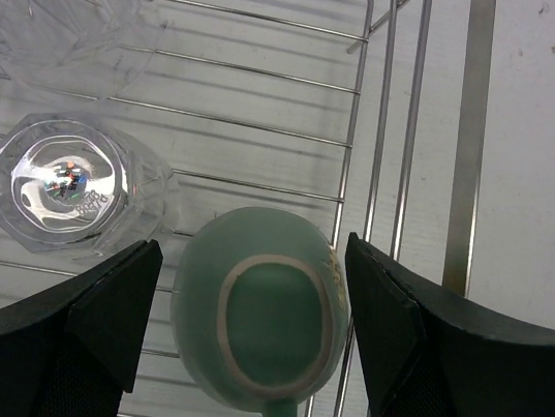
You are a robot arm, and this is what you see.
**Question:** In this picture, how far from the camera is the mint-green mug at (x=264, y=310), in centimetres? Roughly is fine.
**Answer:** 14

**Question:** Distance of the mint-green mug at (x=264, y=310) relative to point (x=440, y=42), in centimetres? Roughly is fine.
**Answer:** 21

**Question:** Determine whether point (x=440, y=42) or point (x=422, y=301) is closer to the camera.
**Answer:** point (x=422, y=301)

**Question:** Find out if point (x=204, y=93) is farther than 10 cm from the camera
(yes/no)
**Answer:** Yes

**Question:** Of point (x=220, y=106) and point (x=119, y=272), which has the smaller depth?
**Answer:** point (x=119, y=272)

